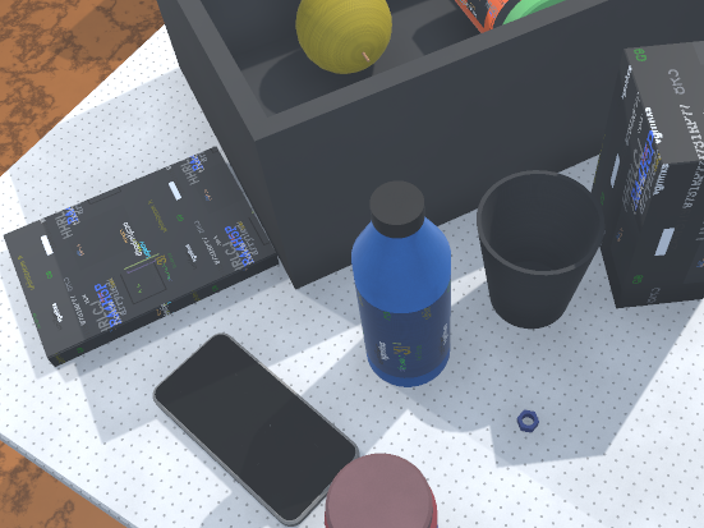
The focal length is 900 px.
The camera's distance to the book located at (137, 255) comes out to 68.4 cm.
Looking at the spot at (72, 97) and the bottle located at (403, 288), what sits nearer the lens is the bottle located at (403, 288).
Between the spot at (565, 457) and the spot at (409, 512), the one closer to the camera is the spot at (409, 512).
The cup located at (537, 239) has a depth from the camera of 64.3 cm.
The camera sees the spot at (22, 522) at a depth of 146.6 cm.
